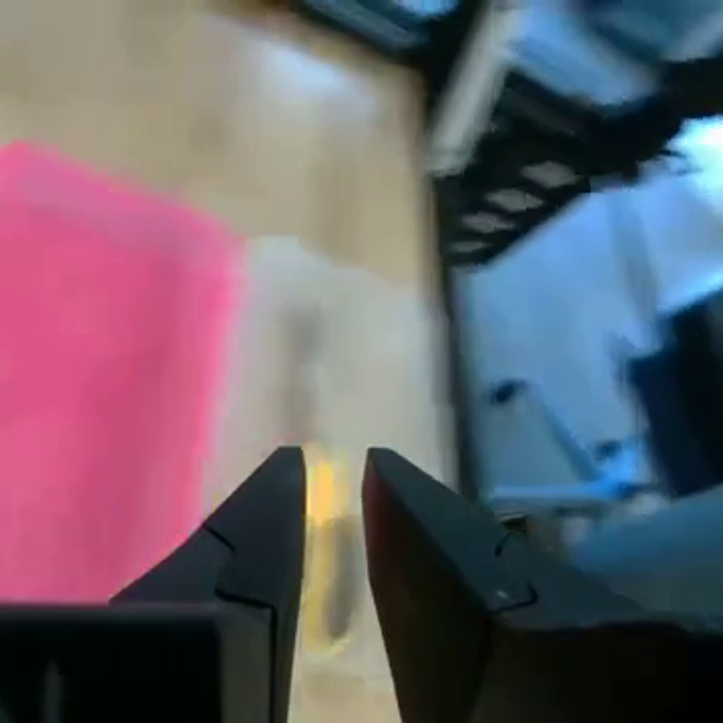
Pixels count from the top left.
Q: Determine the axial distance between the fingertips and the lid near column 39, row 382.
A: 19.0 centimeters.
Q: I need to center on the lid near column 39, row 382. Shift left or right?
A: Left.
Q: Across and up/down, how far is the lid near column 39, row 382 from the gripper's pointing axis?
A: Left by 12.2 centimeters; down by 5.6 centimeters.
